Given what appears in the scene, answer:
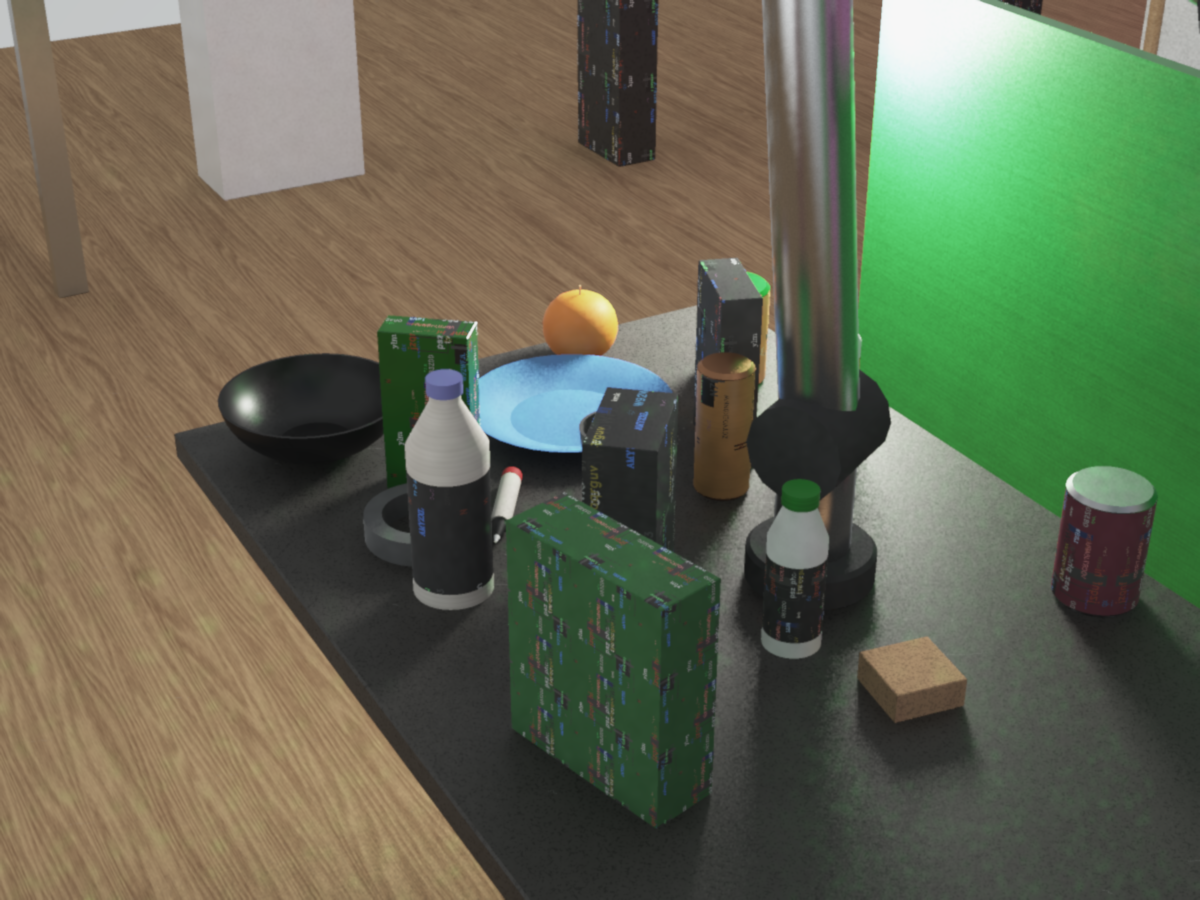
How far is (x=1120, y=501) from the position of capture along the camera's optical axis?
1.436 m

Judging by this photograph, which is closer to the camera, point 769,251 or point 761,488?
point 761,488

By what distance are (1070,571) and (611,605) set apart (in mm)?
477

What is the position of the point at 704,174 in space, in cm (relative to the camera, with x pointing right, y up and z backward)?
(27.7, 73.1, -463.8)

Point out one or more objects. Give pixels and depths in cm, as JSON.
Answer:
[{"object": "bottle", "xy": [795, 574], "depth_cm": 139.1}, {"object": "marker", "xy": [505, 500], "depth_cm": 161.3}]

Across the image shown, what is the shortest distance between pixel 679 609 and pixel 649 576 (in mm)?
36

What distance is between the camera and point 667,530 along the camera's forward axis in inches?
58.92

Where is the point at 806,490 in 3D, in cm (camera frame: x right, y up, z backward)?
(16.3, -3.2, -137.9)

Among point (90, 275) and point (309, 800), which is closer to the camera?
point (309, 800)

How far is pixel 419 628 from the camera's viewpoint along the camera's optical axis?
4.814ft

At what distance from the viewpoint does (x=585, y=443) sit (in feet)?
4.597

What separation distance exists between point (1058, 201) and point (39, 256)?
294.7 cm

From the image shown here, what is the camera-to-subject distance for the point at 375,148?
4811 millimetres

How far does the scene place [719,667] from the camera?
4.659 ft

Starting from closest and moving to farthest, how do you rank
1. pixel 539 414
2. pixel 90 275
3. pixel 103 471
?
pixel 539 414 → pixel 103 471 → pixel 90 275

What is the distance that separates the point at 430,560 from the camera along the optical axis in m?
1.471

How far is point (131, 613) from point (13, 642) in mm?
187

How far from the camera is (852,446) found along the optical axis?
56.04 inches
